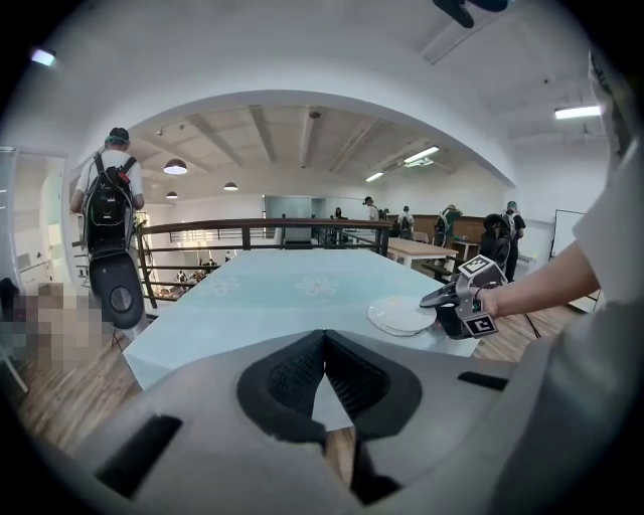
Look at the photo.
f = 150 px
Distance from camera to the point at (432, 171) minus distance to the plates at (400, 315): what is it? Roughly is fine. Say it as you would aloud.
three hundred sixty centimetres
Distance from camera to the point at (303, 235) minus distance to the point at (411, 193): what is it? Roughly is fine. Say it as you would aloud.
two hundred eight centimetres
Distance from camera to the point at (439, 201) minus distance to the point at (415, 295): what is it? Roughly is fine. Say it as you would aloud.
three hundred thirty-eight centimetres
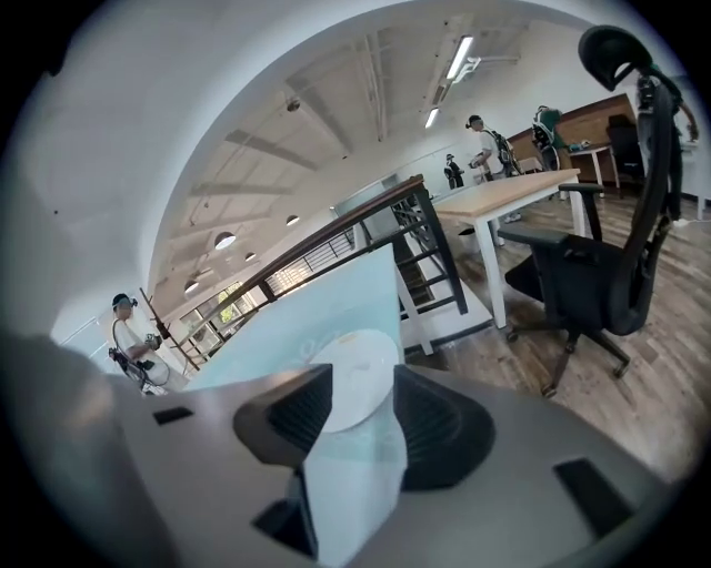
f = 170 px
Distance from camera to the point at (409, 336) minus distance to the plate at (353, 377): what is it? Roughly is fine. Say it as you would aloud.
ninety-seven centimetres
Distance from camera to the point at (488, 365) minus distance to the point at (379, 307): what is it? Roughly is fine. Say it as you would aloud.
thirty-nine centimetres
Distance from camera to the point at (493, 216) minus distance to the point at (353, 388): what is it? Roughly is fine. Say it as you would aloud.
forty-five centimetres
